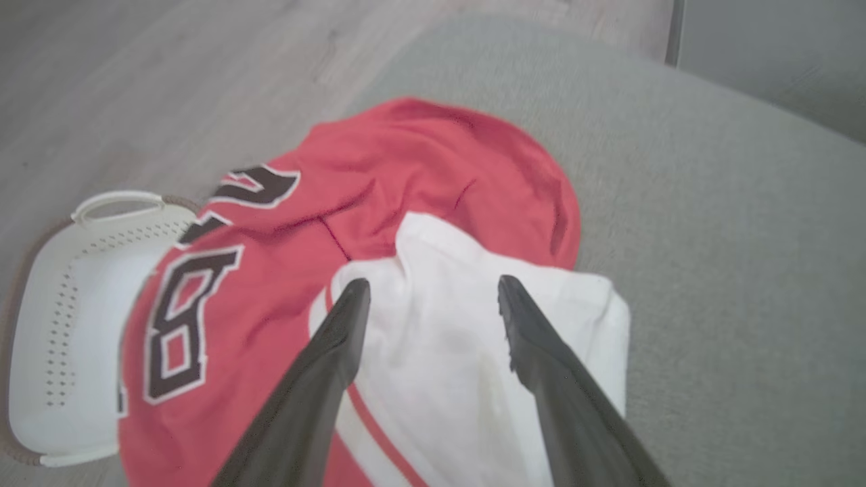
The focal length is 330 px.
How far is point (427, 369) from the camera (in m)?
0.120
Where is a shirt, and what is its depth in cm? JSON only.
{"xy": [433, 163], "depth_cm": 19.2}
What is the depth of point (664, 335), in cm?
16.2
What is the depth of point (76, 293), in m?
0.430
